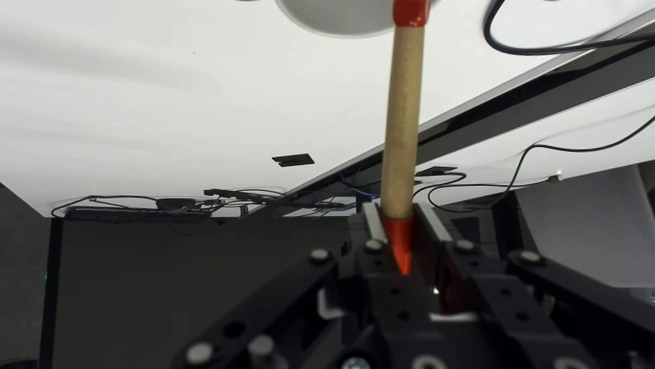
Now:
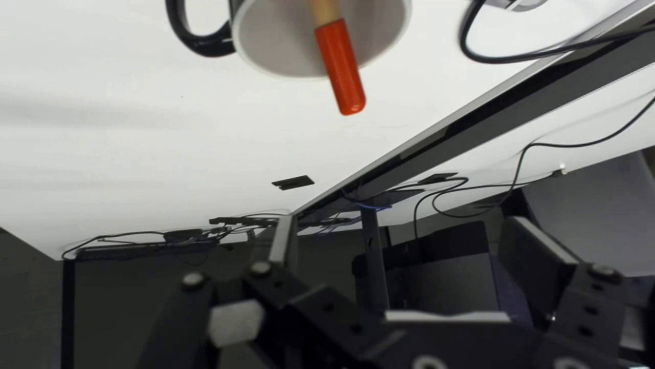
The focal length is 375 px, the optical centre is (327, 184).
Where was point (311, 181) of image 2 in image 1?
[311, 160]
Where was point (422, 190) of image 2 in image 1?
[420, 182]
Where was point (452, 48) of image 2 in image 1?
[475, 35]
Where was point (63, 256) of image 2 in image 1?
[52, 213]
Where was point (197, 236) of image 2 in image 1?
[189, 205]
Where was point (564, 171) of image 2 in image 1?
[560, 177]
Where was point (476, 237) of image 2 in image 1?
[468, 232]
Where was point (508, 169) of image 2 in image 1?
[507, 169]
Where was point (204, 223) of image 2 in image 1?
[198, 194]
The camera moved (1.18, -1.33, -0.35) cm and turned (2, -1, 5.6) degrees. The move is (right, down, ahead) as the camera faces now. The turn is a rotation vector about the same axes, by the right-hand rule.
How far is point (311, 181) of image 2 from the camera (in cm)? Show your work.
In image 1: (311, 160)
Lens distortion: small
Corrected for the turn = (311, 160) rotated by (-2, 1, -5.6) degrees = (316, 174)
Disparity in y = 174 - 181 = -7 px, too small to triangulate
Depth by eye ≈ 81.4 cm
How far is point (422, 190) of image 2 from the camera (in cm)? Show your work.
In image 1: (420, 182)
Lens distortion: small
Corrected for the turn = (420, 182) rotated by (-2, 1, -5.6) degrees = (427, 186)
Disparity in x = 427 - 422 = 5 px, too small to triangulate
Depth by eye ≈ 111.3 cm
